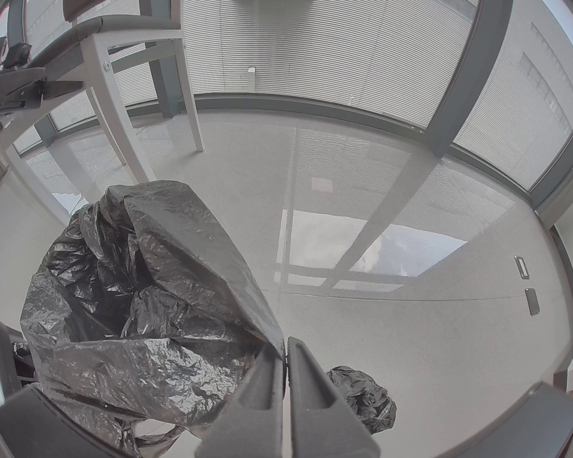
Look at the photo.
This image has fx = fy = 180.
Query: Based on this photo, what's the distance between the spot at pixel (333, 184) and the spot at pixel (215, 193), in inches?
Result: approx 13.9 inches
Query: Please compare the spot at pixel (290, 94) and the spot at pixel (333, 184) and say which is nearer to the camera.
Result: Pretty sure it's the spot at pixel (333, 184).
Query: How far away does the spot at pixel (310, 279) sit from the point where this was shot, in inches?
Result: The spot at pixel (310, 279) sits about 15.0 inches away.
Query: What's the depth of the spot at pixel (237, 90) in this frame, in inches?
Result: I'd estimate 32.8 inches.
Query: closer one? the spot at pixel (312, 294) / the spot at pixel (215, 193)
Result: Closer: the spot at pixel (312, 294)
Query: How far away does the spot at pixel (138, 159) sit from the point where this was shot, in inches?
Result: The spot at pixel (138, 159) sits about 9.7 inches away.
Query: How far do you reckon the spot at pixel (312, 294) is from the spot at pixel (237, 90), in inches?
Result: 40.7 inches
